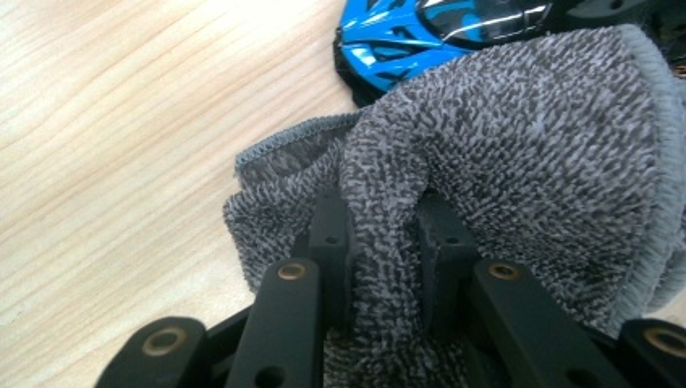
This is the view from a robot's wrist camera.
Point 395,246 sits 2.9 in from the camera.
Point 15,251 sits 5.3 in from the camera.
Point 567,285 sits 3.1 in from the camera.
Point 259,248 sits 3.7 in from the camera.
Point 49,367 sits 4.8 in from the camera.
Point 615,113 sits 2.7 in from the camera.
